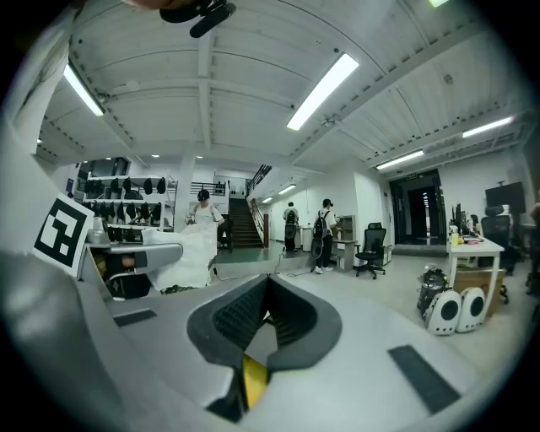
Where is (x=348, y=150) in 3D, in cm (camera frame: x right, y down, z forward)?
(184.9, -149.1, 258.4)

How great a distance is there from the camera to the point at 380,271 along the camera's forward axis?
7.192ft

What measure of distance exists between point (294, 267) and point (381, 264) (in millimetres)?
2229

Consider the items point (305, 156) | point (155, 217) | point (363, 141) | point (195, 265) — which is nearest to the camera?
point (195, 265)

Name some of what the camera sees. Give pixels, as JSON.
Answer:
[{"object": "yellow box", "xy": [251, 380]}]

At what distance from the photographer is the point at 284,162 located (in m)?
3.063

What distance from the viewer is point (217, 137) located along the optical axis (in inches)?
88.86

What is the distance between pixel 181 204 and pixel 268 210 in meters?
4.138

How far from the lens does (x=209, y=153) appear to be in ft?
7.934

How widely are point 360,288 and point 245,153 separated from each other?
348.9 cm

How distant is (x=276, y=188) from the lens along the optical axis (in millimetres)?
4987

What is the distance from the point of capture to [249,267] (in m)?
2.575

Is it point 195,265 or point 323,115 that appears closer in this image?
point 195,265

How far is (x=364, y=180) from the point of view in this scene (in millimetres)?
2874

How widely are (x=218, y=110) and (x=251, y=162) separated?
131.5 centimetres

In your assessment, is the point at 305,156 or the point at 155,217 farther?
the point at 305,156

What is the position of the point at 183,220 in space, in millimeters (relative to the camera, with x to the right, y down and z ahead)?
(-1644, 143, 2105)

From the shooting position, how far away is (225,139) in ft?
7.769
